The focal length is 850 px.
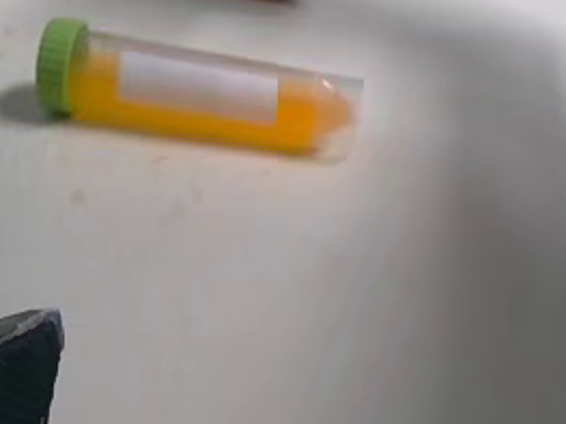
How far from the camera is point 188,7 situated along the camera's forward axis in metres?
0.42

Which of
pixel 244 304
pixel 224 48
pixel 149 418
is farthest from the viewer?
pixel 224 48

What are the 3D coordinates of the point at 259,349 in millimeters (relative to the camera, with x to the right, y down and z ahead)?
(-6, 37, 224)

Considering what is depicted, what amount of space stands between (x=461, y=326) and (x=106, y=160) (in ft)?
0.44

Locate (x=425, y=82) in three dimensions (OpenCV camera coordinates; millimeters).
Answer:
(63, -58, 383)

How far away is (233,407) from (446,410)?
5.4 cm

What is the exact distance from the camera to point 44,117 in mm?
315

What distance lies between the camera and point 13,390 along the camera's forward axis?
3.33 inches

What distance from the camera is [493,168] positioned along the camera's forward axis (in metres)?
0.33

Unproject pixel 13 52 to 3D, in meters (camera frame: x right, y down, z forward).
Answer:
(-0.112, -0.066, 0.357)

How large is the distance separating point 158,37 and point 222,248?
158 mm

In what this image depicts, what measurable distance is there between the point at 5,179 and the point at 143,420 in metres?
0.12

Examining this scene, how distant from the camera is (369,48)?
0.41 m

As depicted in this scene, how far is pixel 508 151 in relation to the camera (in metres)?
0.34

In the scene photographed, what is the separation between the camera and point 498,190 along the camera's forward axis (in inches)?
12.26

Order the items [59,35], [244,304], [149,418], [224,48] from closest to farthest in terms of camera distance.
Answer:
1. [149,418]
2. [244,304]
3. [59,35]
4. [224,48]

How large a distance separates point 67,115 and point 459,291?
0.16m

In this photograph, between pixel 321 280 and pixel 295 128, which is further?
pixel 295 128

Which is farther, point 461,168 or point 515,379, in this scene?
point 461,168

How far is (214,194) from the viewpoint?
28.6 centimetres

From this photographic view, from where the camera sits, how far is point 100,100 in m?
0.31

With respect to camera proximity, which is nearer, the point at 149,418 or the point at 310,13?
the point at 149,418

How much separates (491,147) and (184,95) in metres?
0.12
